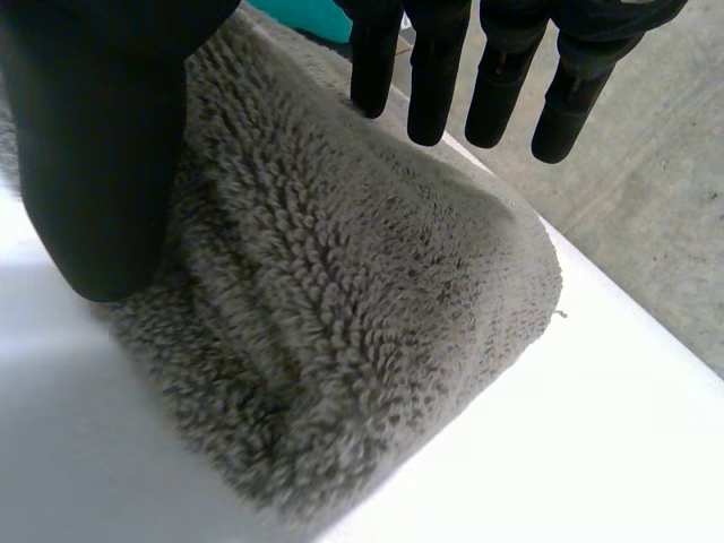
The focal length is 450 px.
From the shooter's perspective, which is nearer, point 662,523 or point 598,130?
point 662,523

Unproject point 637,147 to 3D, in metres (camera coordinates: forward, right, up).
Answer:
(0.585, 0.370, 0.159)

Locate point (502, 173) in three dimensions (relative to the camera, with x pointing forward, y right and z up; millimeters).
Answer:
(699, 227, 148)

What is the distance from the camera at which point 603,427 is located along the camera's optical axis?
214 millimetres

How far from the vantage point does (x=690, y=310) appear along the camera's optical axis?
0.551 m

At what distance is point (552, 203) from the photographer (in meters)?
0.654

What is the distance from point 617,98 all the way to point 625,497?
1.913 feet

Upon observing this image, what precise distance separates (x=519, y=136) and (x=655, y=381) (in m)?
0.459

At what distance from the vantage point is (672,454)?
9.40 inches

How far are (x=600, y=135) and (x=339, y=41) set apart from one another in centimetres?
38.2

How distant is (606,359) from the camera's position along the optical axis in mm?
297

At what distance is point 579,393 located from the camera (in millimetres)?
228

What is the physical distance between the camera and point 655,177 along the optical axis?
573mm

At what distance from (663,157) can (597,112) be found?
10.6 cm

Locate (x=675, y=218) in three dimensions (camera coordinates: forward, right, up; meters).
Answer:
(0.560, 0.403, 0.062)

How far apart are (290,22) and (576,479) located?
0.452 m

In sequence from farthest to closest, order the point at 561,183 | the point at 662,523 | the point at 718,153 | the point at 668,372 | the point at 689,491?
1. the point at 561,183
2. the point at 718,153
3. the point at 668,372
4. the point at 689,491
5. the point at 662,523

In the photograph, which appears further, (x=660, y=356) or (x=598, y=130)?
(x=598, y=130)

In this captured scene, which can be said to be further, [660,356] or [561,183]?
[561,183]

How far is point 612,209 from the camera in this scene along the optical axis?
1.982 ft

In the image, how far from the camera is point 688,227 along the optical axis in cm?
55.2

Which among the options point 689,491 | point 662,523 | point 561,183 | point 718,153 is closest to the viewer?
point 662,523

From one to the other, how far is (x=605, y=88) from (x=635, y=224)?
192mm
